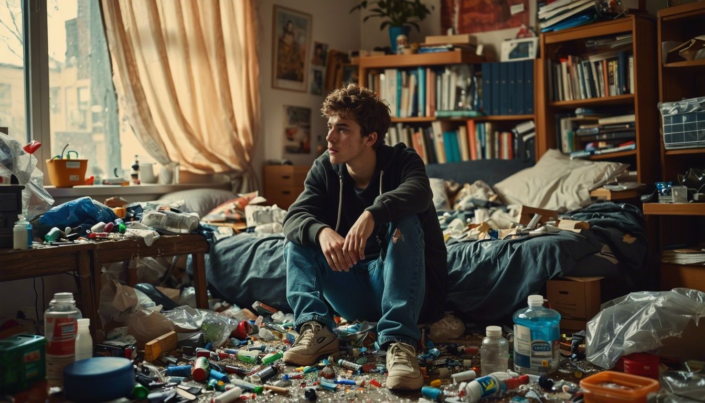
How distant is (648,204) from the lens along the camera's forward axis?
2.90 meters

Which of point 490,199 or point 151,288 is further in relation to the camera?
point 490,199

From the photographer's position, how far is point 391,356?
1931mm

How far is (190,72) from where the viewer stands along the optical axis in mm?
3820

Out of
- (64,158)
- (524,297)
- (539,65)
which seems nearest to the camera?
(524,297)

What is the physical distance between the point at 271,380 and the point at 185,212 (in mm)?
1376

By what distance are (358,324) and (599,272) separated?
3.29 ft

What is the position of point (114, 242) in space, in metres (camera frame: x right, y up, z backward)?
(-0.89, -0.15, -2.39)

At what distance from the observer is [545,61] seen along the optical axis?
12.5 feet

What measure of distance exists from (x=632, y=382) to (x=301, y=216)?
1.17m

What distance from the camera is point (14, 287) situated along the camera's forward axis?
267 centimetres

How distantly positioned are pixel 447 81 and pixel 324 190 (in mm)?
2132

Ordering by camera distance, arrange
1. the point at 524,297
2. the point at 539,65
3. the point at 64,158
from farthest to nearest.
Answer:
1. the point at 539,65
2. the point at 64,158
3. the point at 524,297

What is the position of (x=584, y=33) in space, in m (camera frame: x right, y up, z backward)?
(1.31, 0.95, -3.59)

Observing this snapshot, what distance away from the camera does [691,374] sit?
179 cm

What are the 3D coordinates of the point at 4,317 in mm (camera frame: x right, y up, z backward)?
(-1407, -470, -2576)

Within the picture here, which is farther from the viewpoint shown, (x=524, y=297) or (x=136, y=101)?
(x=136, y=101)

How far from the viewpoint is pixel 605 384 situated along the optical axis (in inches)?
66.5

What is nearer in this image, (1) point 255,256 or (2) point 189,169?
(1) point 255,256

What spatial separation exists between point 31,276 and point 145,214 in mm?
639

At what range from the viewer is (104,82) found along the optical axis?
3.61 meters

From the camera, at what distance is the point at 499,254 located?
259 centimetres

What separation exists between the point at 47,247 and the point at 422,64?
9.29 ft
